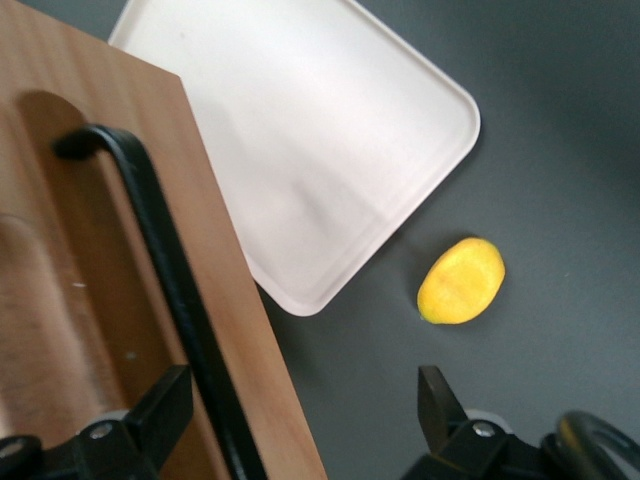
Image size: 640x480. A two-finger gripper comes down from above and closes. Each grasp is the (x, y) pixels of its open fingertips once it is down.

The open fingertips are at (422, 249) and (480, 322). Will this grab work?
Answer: Yes

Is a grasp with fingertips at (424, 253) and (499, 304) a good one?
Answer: Yes

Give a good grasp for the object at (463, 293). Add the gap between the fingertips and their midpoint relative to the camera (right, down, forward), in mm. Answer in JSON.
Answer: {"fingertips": [[423, 257], [496, 305]], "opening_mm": 75, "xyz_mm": [121, 37, 346]}

